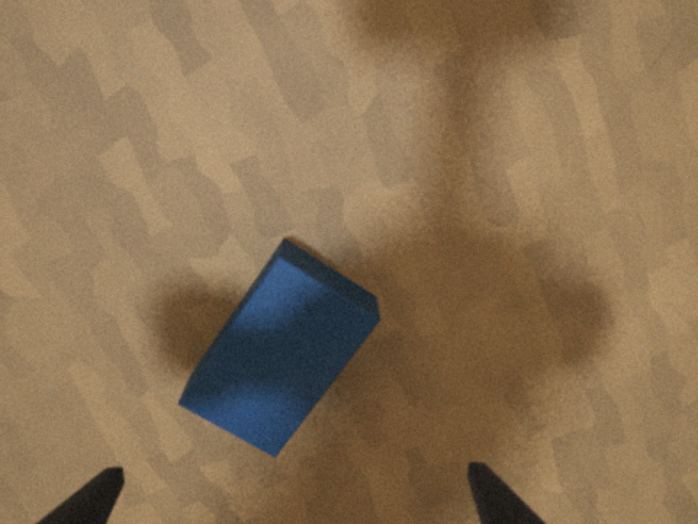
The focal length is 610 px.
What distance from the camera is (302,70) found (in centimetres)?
17.4

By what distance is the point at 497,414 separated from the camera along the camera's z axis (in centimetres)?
21.3

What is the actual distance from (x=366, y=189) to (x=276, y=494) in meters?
0.116

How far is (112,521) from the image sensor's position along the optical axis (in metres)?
0.223

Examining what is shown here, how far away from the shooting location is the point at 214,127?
0.178m

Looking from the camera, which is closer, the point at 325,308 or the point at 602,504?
the point at 325,308

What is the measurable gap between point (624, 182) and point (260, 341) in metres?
0.120

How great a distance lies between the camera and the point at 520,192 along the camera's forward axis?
7.37 inches

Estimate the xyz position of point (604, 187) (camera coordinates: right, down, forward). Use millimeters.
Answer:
(78, -23, 187)

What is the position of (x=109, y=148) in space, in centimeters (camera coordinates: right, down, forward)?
(-7.0, -3.3, 18.0)

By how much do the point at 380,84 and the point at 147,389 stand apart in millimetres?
125

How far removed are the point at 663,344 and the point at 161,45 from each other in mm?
184

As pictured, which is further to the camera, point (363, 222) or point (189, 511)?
point (189, 511)

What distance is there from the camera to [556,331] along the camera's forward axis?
0.203 metres

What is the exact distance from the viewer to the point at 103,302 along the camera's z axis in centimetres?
19.5

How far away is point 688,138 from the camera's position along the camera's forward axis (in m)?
0.183

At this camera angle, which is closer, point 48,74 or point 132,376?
point 48,74
